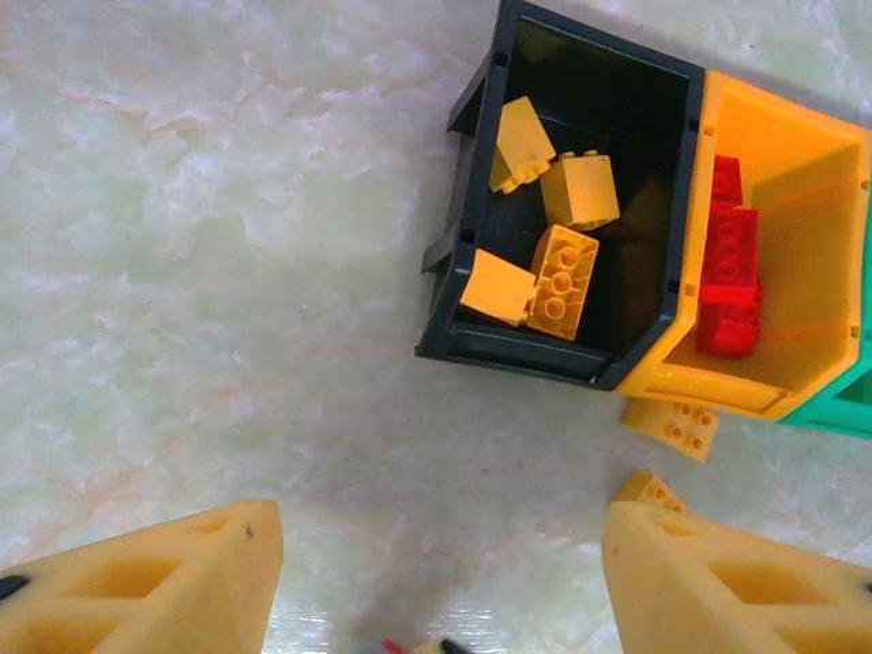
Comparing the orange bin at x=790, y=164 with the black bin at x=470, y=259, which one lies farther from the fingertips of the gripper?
orange bin
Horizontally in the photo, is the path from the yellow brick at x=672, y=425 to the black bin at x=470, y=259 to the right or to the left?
left
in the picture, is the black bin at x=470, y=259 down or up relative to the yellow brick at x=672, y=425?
up
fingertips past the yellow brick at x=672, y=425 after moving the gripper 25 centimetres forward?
yes
